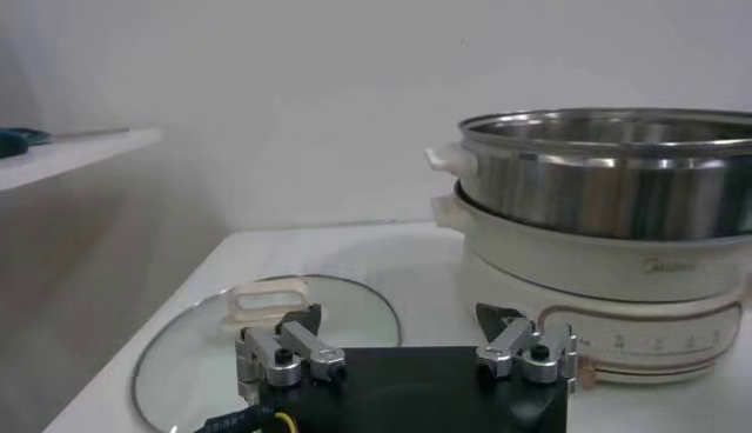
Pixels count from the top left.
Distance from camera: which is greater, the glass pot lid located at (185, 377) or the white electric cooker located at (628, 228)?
The glass pot lid
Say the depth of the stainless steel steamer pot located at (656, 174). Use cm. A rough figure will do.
27 cm
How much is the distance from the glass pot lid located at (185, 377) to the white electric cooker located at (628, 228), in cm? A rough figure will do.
42 cm
